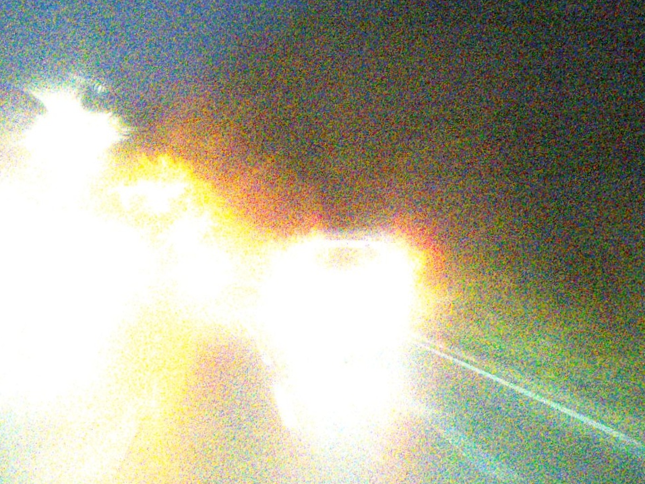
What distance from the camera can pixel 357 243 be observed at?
54.0ft

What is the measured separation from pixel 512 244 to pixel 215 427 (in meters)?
23.2

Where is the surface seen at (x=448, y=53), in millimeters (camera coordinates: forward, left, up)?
(38204, -4325, 6215)

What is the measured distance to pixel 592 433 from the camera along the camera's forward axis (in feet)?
33.3

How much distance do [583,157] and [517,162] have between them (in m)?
2.00

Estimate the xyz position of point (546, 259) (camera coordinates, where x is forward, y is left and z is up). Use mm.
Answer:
(28774, -5778, -434)

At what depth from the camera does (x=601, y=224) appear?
2780cm

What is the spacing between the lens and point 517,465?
8.47 m

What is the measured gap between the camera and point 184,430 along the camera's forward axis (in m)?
9.71

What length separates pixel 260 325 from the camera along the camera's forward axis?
16.2m

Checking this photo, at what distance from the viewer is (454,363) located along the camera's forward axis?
53.6 feet

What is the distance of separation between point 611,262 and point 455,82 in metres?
14.7

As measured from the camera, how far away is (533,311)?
77.1 feet

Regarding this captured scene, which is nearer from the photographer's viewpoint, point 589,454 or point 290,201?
point 589,454

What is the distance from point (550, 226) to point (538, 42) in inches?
281

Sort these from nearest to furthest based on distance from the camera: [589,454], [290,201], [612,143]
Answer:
[589,454] → [290,201] → [612,143]

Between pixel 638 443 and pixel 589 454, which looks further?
pixel 638 443

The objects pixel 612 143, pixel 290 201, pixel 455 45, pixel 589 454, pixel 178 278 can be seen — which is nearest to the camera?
pixel 589 454

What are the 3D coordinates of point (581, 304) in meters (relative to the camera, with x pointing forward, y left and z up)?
(22.06, -5.12, -1.18)

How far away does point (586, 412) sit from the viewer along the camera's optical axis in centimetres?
1159

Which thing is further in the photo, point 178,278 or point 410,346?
point 178,278

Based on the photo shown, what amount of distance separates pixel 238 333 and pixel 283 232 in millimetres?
1583

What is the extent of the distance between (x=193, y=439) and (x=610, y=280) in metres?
15.6
